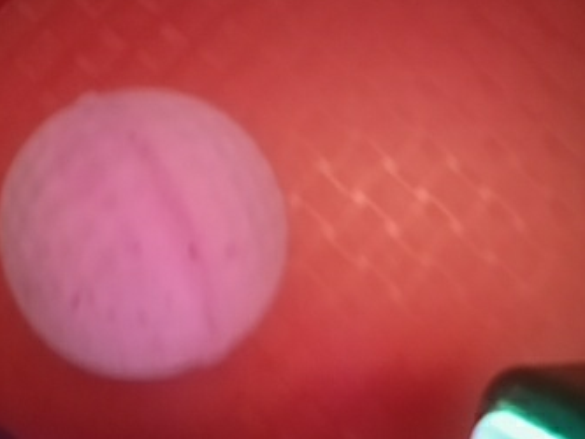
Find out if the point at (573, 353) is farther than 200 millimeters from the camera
No

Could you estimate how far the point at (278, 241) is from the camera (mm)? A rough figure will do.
105 millimeters

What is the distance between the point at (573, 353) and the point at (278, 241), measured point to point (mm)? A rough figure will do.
58 millimeters

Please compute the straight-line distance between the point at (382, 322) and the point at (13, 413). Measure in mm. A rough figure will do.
69 millimeters

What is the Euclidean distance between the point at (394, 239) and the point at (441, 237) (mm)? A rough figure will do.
9 millimeters

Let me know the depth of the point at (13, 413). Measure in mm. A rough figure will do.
100 millimeters

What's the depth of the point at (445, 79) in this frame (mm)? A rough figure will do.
110 millimeters

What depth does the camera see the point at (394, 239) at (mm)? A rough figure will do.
106 millimeters

